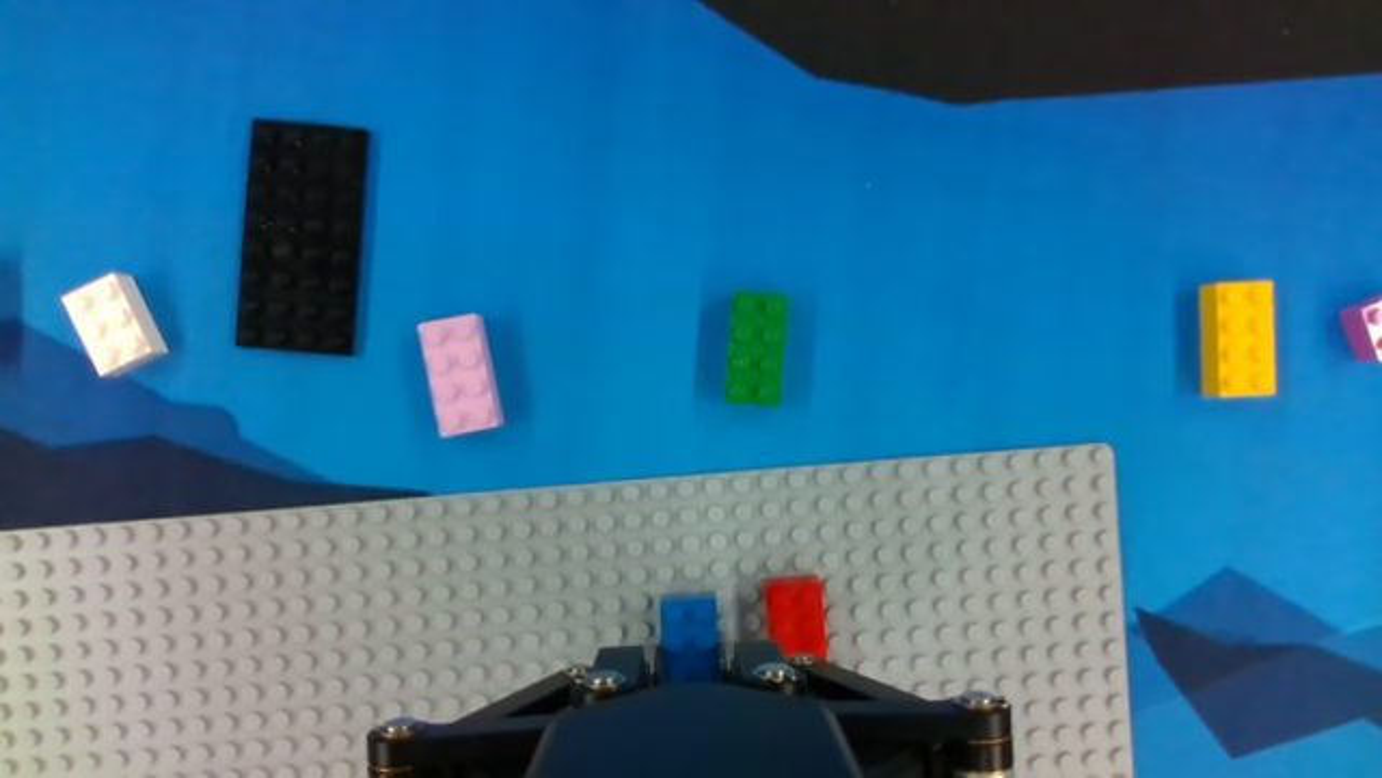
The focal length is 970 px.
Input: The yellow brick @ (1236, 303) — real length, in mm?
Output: 32 mm
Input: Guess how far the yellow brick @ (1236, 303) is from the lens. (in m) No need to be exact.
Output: 0.27 m
